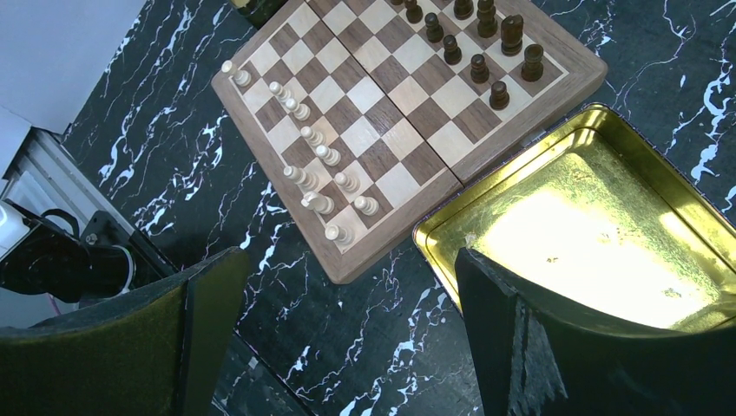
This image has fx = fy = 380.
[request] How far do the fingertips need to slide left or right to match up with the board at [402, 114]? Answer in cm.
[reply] right by 4.1
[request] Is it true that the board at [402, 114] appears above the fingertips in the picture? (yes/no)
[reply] Yes.
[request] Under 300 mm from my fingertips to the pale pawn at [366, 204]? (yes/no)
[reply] Yes.
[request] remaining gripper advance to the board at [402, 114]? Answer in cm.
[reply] 20.6
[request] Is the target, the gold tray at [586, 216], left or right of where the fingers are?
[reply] right
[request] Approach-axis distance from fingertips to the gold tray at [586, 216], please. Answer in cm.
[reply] 10.2
